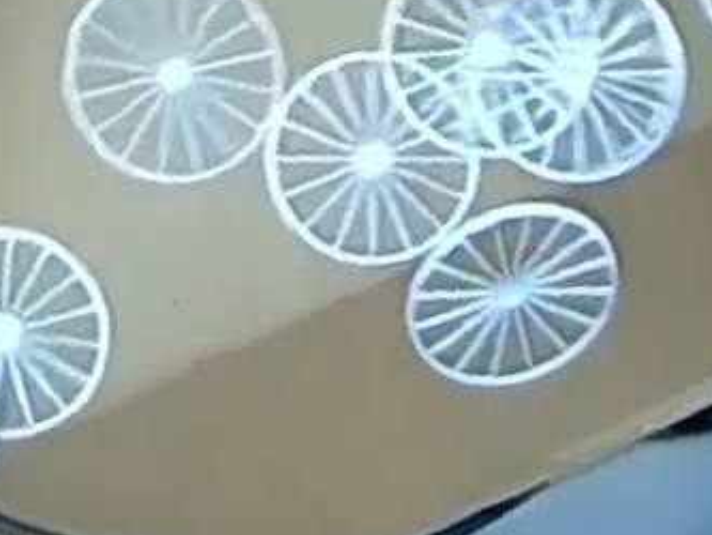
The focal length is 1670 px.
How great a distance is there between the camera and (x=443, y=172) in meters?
0.409

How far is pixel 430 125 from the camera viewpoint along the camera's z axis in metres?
0.406

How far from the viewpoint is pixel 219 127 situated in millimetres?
411

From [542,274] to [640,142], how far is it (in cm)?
4.2

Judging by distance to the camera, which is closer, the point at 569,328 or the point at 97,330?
the point at 569,328

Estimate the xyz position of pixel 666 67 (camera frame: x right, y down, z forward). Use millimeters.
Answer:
(75, -49, 403)

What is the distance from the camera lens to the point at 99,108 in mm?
414

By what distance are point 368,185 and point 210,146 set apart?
1.55 inches

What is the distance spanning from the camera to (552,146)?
40.1 centimetres

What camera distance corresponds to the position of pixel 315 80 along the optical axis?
410mm

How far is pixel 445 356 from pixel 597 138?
6.5 cm

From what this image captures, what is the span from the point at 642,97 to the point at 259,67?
0.305 feet

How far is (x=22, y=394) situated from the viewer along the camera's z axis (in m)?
0.421

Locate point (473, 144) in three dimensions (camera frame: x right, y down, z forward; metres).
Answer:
(0.029, -0.030, 0.406)

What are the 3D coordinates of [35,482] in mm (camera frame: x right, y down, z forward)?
(-84, 57, 452)

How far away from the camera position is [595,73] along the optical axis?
400 mm

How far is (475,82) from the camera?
15.82 inches

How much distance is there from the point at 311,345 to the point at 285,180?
6.9cm

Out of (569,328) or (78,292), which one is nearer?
(569,328)

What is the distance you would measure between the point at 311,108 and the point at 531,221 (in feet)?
0.197
